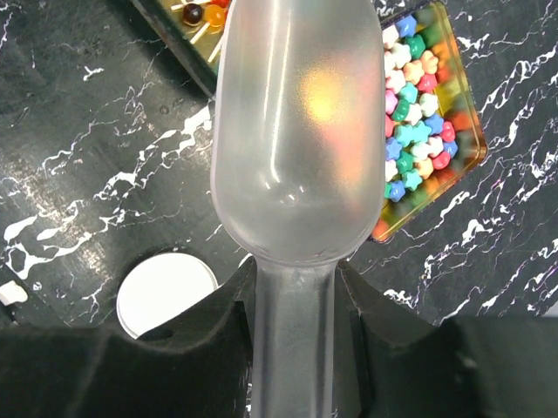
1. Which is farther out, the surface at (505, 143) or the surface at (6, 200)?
The surface at (505, 143).
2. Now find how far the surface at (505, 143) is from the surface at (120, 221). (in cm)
Approximately 46.2 centimeters.
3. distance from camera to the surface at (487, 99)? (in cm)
Approximately 44.7 centimeters.
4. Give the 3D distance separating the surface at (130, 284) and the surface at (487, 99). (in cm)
Approximately 44.6 centimeters.
